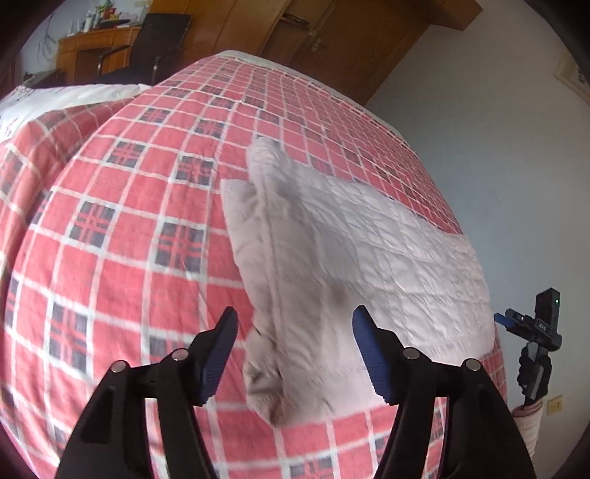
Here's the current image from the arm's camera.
Relative to the camera, pixel (235, 440) sits at a depth of 11.8cm.
Looking at pixel (234, 140) and pixel (248, 327), what sits nearer the lens is pixel (248, 327).
Given pixel (431, 293) and pixel (115, 329), the farther one from the lens is pixel (431, 293).
Pixel (235, 440) lies at a distance from pixel (242, 219) of about 18.5cm.
Along the camera's viewing axis, pixel (242, 219) is 19.7cm out.
The depth of pixel (202, 282) is 17.7cm.
